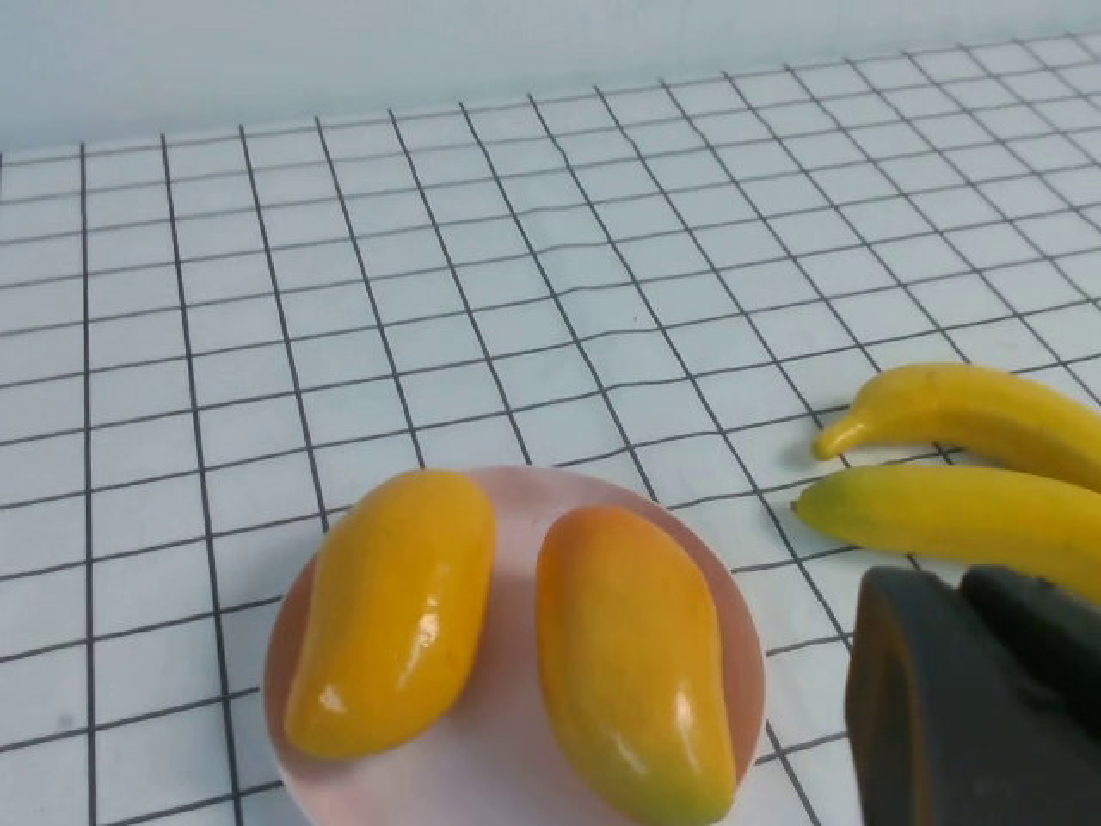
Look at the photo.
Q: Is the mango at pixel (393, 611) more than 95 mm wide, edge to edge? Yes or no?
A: no
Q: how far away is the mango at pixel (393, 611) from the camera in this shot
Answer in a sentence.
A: The mango at pixel (393, 611) is at a depth of 35.4 cm.
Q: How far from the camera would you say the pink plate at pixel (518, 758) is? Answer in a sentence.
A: The camera sees the pink plate at pixel (518, 758) at a depth of 37.6 cm.
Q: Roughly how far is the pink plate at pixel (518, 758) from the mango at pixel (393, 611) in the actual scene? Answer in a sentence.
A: The estimated distance from the mango at pixel (393, 611) to the pink plate at pixel (518, 758) is 7.4 cm.
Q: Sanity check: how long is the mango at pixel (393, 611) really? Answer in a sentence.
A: At its longest, the mango at pixel (393, 611) measures roughly 10.7 cm.
